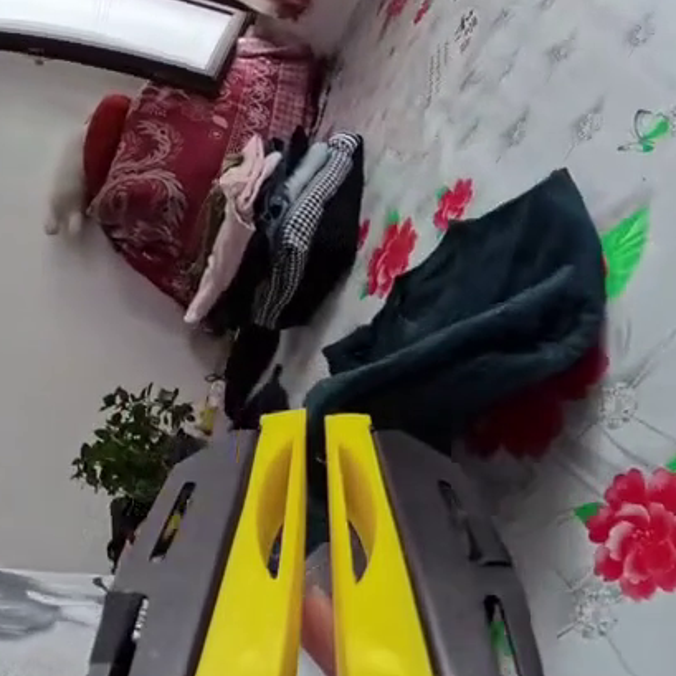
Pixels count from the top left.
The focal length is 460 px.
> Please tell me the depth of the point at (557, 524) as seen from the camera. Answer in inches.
13.2in
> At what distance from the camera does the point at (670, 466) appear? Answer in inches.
10.6in
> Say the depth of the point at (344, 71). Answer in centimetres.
176.3cm
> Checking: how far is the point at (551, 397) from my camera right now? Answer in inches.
15.6in
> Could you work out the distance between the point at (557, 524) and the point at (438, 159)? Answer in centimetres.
64.0cm
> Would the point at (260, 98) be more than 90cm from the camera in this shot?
yep
